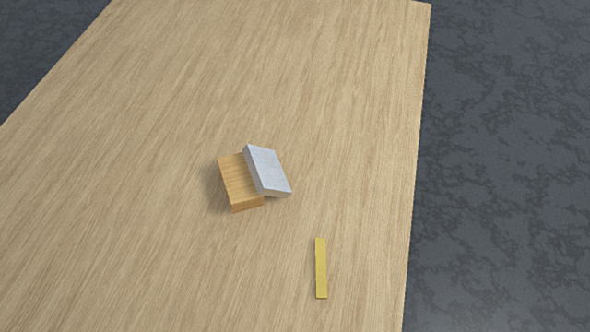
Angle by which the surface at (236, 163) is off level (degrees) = 0°
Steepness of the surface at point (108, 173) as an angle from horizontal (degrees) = 0°
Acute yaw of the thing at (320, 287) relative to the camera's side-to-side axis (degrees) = 89°
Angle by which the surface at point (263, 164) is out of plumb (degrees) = 53°
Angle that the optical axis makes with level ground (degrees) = 53°
